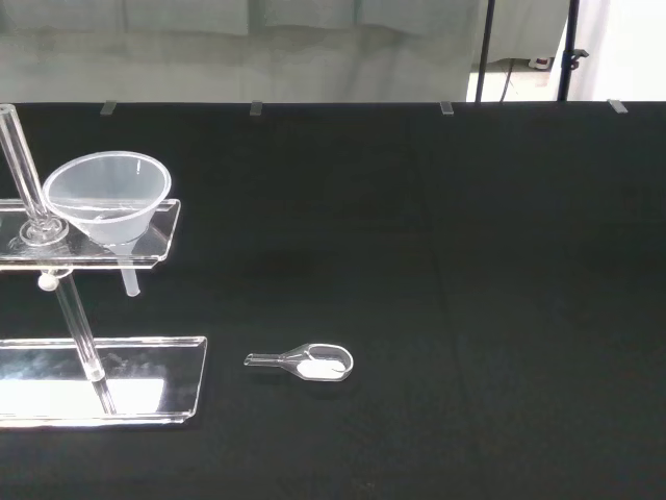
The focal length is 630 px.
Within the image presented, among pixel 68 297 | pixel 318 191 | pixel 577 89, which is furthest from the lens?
pixel 577 89

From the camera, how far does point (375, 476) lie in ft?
1.764

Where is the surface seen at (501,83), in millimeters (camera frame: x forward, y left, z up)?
(2533, -653, 663)

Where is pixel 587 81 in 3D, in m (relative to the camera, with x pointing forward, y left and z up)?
(1.482, -0.580, 0.391)

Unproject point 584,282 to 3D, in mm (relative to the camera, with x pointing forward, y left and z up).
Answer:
(727, -282, -36)

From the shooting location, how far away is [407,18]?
1.326 metres

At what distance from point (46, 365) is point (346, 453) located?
30.3 centimetres

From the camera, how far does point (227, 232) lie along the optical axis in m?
0.783

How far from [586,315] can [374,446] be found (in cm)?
28.7

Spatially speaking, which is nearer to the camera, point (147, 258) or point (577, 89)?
point (147, 258)

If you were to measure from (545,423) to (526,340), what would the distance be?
10.1 cm

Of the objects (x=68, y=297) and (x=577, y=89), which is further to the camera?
(x=577, y=89)

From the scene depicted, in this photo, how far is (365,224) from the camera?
0.801 metres

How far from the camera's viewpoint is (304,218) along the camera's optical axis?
0.808m

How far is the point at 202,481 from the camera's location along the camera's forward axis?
0.531 meters

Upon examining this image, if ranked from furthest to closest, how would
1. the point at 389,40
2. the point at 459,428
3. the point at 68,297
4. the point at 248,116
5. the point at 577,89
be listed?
the point at 577,89, the point at 389,40, the point at 248,116, the point at 459,428, the point at 68,297

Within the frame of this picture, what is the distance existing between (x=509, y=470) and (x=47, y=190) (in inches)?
16.98

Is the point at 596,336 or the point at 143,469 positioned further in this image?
the point at 596,336

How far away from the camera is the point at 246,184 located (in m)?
0.861

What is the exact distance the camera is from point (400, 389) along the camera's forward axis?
23.90 inches

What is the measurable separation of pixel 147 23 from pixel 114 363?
2.950ft

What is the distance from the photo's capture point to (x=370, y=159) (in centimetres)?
91.8

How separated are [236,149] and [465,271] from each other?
1.288 feet
